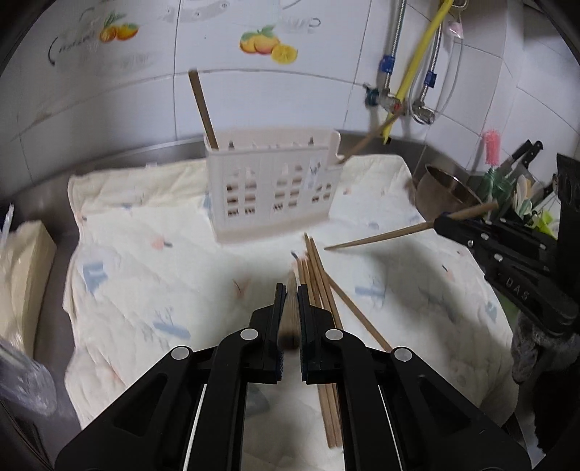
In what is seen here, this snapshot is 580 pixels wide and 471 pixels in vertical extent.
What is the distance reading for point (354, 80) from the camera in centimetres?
35.4

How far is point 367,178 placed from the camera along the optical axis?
1.587 ft

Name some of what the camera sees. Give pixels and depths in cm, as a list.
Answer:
- soft quilted cloth mat [145, 275]: 24.5 cm
- cream utensil holder [273, 190]: 27.7 cm

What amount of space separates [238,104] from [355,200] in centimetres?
28.9

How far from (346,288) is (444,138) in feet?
1.798

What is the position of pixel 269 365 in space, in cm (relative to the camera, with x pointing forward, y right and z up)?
(6.4, -0.7, -4.3)

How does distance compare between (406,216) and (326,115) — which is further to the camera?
(406,216)

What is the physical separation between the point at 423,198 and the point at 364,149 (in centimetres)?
17.1

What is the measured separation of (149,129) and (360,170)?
0.430 meters

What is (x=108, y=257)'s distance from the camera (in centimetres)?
24.1

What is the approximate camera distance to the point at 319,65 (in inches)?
12.29

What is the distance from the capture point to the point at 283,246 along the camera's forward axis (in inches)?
12.69

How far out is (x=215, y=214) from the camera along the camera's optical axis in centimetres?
27.8

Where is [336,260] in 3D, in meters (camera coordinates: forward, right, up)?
(0.317, 0.065, -0.038)

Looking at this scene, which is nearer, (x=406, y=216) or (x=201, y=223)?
(x=201, y=223)

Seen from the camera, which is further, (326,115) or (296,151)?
(326,115)

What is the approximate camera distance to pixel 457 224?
0.475 feet

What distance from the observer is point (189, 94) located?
269 millimetres
